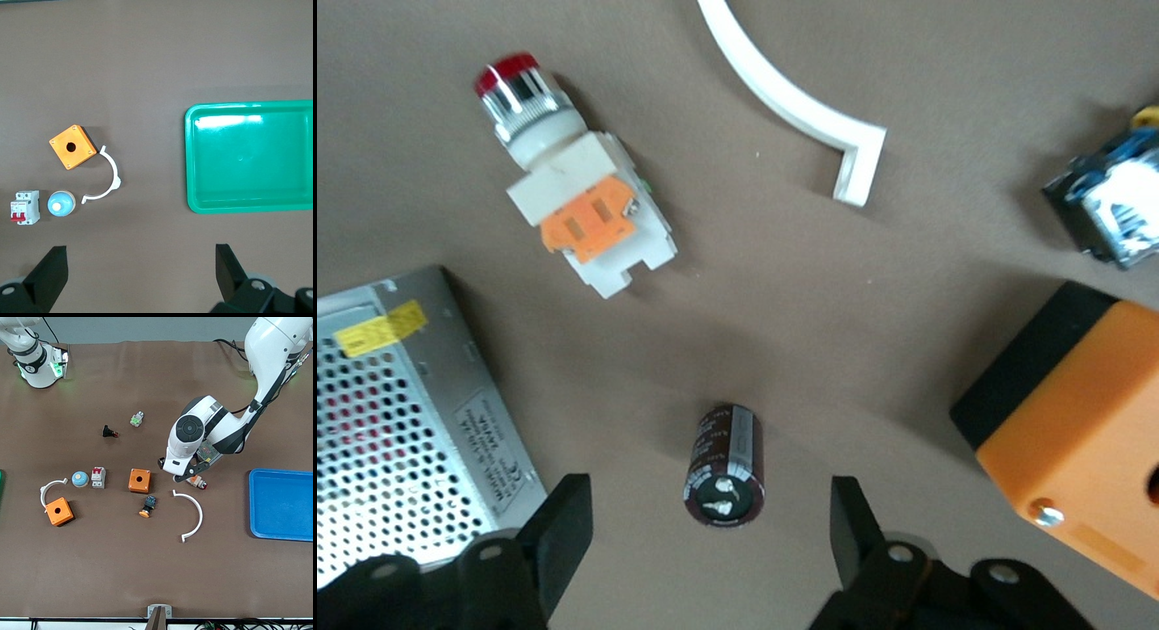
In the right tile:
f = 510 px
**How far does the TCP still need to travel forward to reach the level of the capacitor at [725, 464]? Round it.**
The along-axis distance from the fingertips to the capacitor at [725, 464] works out to 2 cm.

